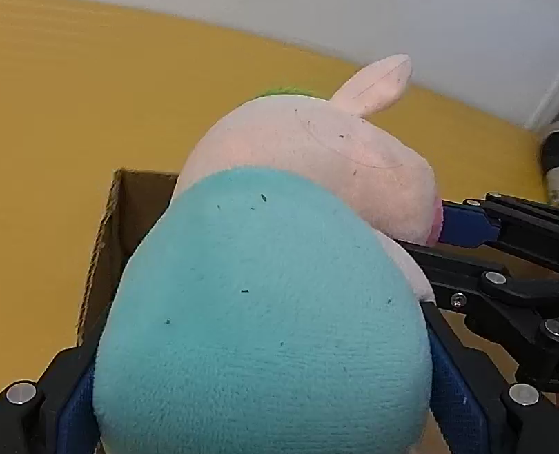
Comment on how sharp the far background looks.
The far background looks soft and blurry.
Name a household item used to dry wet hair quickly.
A hair dryer
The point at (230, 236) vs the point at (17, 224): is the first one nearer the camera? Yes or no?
Yes.
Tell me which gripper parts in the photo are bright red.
None of them look bright red; the visible gripper parts are black and dark blue.
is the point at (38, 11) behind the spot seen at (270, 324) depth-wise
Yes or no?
Yes.
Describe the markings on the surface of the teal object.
A few small dark specks
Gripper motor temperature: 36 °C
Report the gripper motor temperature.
36 °C
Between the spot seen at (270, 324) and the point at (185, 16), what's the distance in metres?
Estimated: 0.717 meters.
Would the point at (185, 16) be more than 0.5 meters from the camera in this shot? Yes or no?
Yes.
